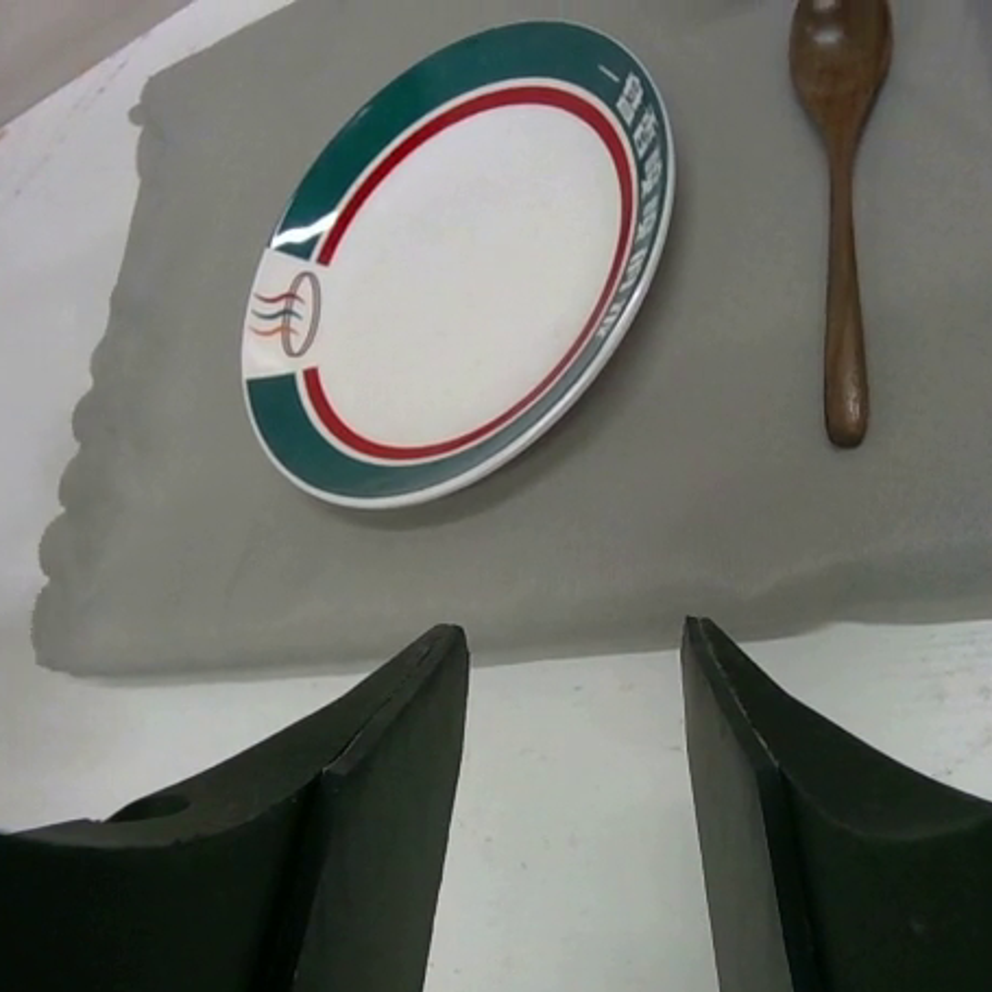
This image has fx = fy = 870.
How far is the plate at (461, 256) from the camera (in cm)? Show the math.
Physical span ≈ 19.5 cm
Opposite edges: (294, 483), (622, 47)
Span in pixels = √((622 - 294)² + (483 - 47)²) = 546 px
Distance from the camera = focal length · physical span / span in pixels = 870 · 19.5 / 546 = 31.1 cm
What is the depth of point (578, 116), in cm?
31.7
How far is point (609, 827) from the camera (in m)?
0.251
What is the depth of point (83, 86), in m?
0.603
